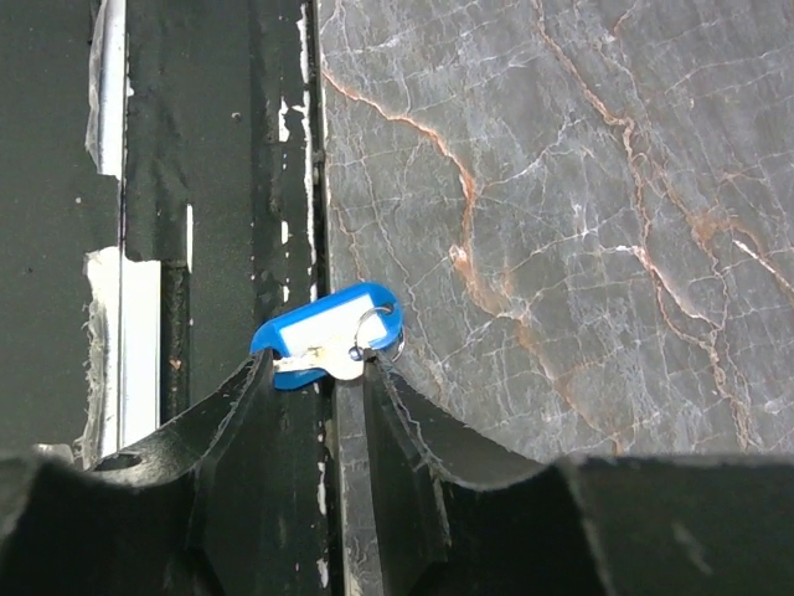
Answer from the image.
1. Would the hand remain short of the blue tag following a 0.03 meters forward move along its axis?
No.
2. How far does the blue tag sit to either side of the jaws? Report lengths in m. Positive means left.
-0.013
